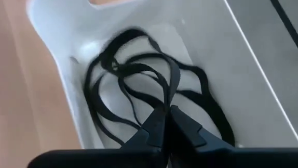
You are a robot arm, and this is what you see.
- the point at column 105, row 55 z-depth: 19 centimeters
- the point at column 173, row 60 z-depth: 19 centimeters
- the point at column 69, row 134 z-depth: 17 centimeters
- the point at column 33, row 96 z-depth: 18 centimeters
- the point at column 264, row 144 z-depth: 14 centimeters
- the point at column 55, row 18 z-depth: 13 centimeters
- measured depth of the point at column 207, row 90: 18 centimeters
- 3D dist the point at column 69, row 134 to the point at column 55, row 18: 11 centimeters
